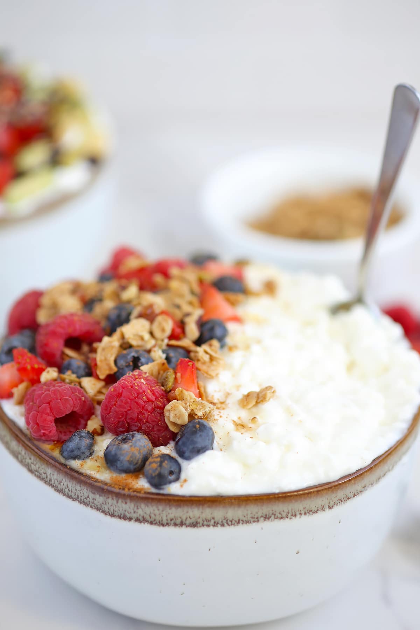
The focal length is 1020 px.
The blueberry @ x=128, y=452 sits 28.7 cm from the camera.
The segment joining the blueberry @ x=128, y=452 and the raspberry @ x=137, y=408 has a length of 1.7 cm.
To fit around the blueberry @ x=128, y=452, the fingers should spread 1.4 cm.
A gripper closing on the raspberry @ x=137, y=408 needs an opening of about 2.0 cm.
